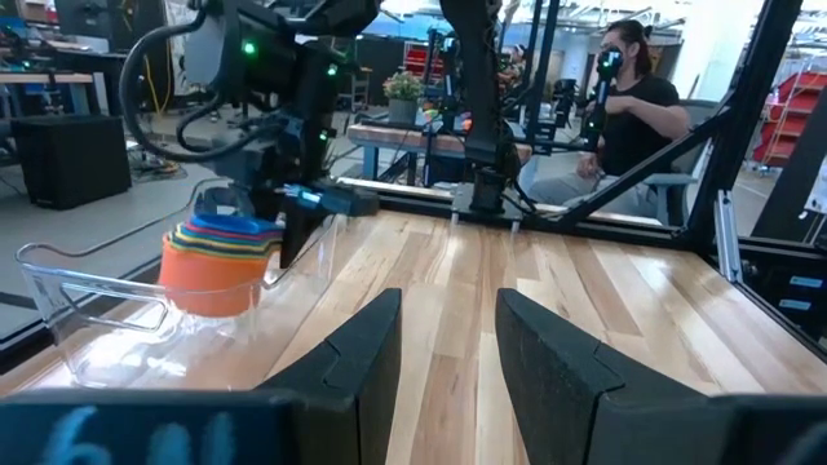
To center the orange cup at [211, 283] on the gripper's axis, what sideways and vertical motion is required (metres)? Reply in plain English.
You'd move 0.175 meters left and 0.094 meters down.

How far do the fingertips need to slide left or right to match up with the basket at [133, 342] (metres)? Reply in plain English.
Looks like 0.264 meters left.

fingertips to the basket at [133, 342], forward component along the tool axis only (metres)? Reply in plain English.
The basket at [133, 342]: 0.219 meters.

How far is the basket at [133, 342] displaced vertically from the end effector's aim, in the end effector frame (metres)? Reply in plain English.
Should be 0.162 meters down.

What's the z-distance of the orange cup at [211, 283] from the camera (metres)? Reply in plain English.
0.334 meters.

